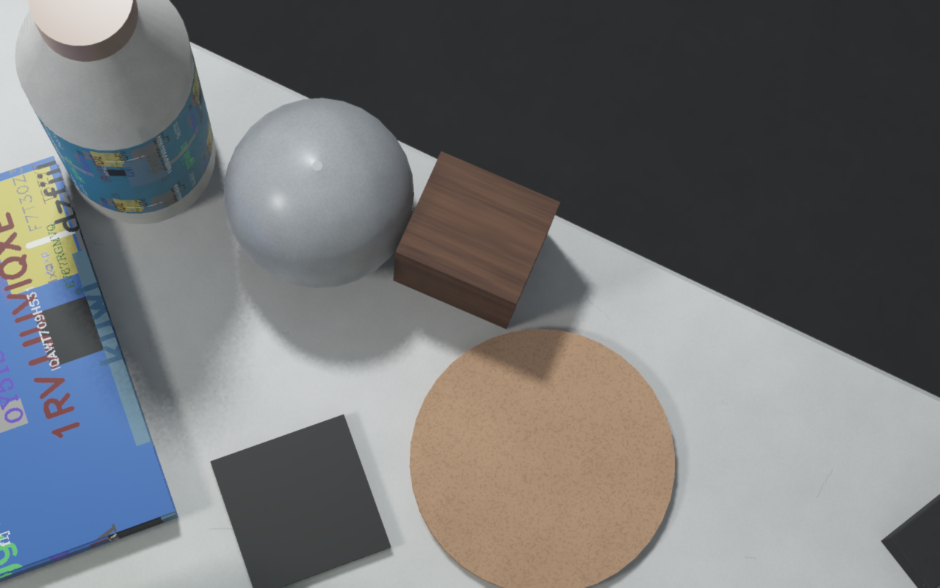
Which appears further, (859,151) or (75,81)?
(859,151)

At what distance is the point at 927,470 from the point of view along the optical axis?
2.133 ft

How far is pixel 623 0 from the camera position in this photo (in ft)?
4.745

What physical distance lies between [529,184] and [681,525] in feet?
2.576

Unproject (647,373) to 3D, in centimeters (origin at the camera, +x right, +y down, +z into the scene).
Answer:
(6.5, 2.9, 65.2)

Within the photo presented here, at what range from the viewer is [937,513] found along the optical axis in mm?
634

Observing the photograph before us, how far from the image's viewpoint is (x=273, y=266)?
0.610m

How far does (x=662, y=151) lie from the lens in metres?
1.419

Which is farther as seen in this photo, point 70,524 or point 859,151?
point 859,151

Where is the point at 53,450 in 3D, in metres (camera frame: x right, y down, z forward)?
(-0.146, 0.055, 0.621)

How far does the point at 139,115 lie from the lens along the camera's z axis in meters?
0.550

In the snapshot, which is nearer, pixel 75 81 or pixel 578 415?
pixel 75 81

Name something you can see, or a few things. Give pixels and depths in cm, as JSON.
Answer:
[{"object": "block", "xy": [474, 239], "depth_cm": 61.5}, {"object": "tile", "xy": [300, 504], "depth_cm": 62.9}]

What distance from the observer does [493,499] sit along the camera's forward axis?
634 mm

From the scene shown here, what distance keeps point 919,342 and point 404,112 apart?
1.461 feet

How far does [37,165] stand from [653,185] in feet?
2.713

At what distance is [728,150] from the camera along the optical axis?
1.423m

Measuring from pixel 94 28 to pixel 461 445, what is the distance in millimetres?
210
